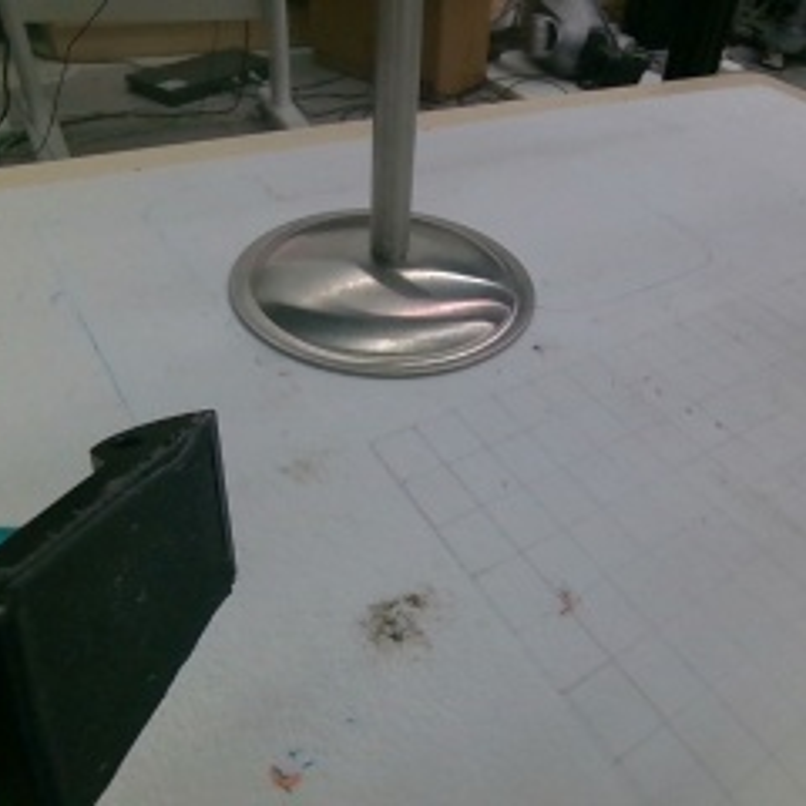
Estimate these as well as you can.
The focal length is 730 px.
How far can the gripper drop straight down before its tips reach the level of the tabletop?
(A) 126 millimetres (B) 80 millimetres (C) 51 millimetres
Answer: A
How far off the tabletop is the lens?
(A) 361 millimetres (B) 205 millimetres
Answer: B
